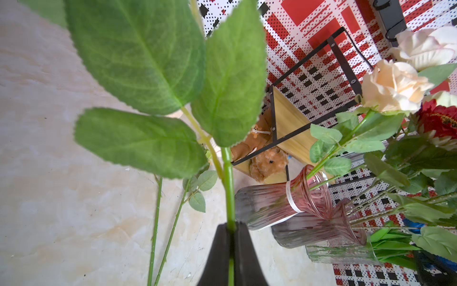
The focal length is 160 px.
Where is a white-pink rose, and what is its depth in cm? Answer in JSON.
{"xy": [394, 88], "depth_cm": 17.9}
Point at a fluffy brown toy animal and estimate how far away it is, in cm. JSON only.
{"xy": [269, 163], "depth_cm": 47.5}
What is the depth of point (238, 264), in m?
0.066
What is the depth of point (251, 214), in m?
0.379
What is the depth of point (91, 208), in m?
0.255
